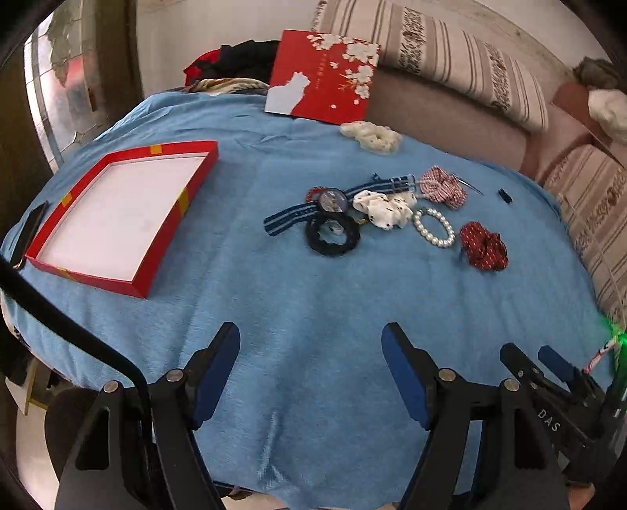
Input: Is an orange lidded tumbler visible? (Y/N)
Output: N
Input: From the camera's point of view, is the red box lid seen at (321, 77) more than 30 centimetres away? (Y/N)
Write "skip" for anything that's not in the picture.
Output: Y
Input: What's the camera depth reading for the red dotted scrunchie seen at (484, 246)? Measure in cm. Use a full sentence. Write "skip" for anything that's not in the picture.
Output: Along the camera's viewing axis, the red dotted scrunchie seen at (484, 246) is 25.8 centimetres out.
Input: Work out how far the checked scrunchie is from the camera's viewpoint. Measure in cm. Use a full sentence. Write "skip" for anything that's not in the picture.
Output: Measured from the camera, the checked scrunchie is 31.8 centimetres away.
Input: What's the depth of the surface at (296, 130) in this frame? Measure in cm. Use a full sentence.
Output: In camera coordinates, the surface at (296, 130) has a depth of 44.0 centimetres.
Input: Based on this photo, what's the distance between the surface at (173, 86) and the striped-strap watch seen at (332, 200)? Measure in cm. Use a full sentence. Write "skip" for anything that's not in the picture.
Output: As the crow flies, the surface at (173, 86) to the striped-strap watch seen at (332, 200) is 114.7 centimetres.
